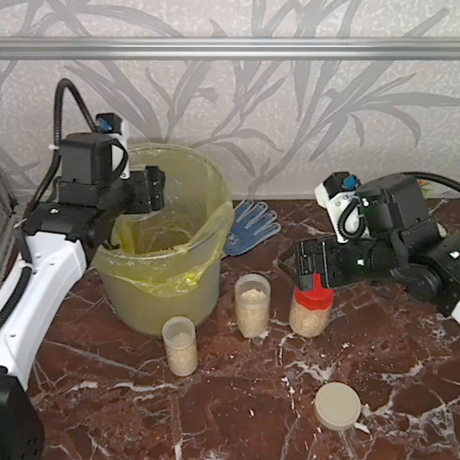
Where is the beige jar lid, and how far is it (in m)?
(337, 406), 0.896 m
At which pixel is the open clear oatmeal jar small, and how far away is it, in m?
(181, 344), 0.874 m
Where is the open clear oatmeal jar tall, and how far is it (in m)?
(252, 290), 0.979 m
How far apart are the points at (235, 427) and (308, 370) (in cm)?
17.1
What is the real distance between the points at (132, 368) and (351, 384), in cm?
40.1
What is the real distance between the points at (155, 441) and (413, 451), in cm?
43.2
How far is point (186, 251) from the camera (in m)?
0.77
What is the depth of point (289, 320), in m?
1.00
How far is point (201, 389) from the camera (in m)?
0.94
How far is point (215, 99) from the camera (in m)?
1.07
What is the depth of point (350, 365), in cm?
96.4
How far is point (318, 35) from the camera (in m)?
0.96
